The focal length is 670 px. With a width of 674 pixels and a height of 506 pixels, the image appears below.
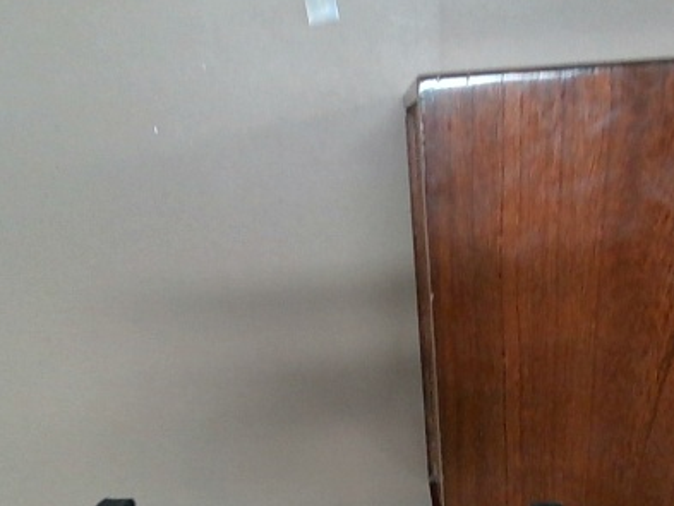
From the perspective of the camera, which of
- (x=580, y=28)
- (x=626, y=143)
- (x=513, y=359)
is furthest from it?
(x=580, y=28)

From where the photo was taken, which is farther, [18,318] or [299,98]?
[18,318]

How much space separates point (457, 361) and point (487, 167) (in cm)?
10.3

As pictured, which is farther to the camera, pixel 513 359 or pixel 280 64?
pixel 280 64

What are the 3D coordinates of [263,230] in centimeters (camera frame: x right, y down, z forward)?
(-6.1, -1.8, 56.0)

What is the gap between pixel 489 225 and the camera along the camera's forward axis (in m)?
0.338

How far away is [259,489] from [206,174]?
11.26 inches

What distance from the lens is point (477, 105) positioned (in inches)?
12.92

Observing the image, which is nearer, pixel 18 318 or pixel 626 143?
pixel 626 143

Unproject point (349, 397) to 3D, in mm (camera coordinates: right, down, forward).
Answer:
(11, 127, 582)

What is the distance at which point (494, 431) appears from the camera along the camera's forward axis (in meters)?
0.358

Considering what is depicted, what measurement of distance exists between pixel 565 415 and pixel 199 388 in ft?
1.114

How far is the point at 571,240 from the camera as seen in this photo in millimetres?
337

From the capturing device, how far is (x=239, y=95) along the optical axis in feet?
1.777

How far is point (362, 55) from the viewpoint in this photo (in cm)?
53.1

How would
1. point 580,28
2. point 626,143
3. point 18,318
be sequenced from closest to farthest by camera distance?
point 626,143
point 580,28
point 18,318

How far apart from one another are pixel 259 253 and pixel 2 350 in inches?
9.60

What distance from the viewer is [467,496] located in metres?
0.366

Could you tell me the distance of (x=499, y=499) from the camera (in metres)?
0.365

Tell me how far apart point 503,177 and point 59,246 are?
15.70 inches

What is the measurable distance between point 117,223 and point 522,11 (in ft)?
1.218

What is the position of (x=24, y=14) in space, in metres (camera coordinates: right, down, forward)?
(-0.246, -0.188, 0.540)

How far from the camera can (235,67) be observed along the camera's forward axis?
0.538m
